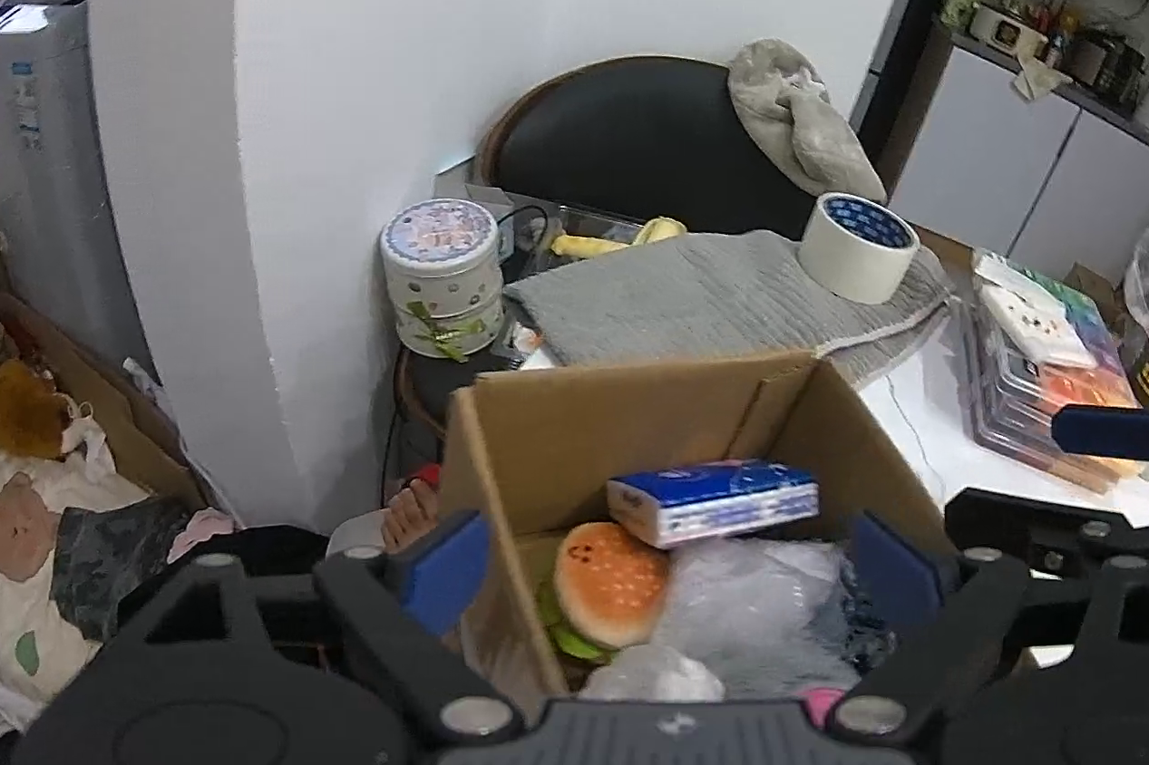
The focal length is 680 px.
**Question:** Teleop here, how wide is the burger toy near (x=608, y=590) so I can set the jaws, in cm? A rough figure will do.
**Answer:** 4

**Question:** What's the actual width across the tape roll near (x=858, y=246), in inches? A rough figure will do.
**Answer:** 3

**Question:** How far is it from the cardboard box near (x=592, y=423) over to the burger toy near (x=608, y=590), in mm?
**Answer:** 62

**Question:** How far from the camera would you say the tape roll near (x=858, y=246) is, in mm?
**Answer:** 473

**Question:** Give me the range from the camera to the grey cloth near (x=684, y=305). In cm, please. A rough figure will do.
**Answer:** 43

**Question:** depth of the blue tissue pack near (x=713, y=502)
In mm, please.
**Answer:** 246

